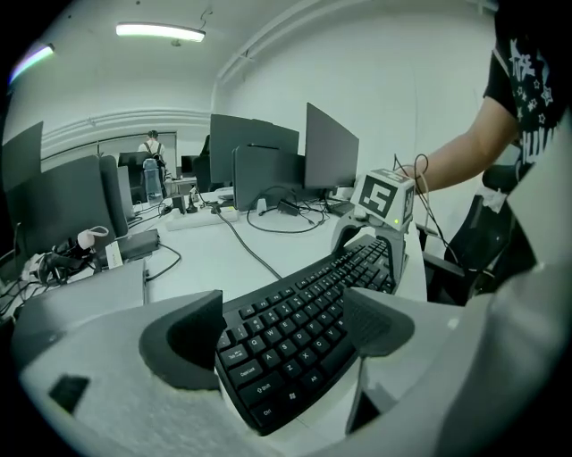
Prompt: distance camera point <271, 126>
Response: approximately 63.9 cm

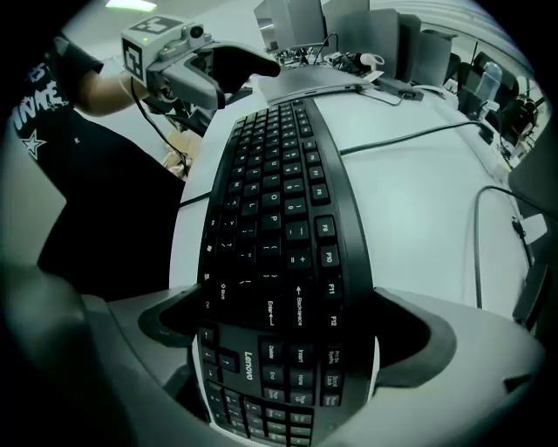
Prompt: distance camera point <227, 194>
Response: approximately 12.7 cm

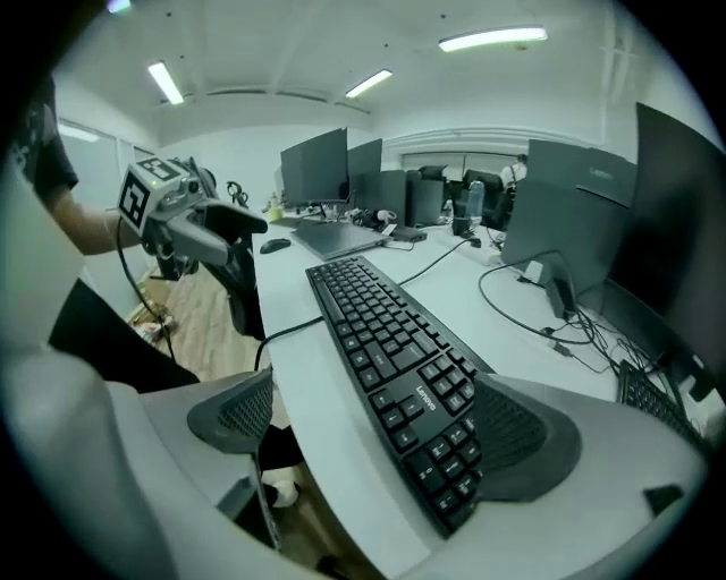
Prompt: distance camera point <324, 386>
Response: approximately 17.2 cm

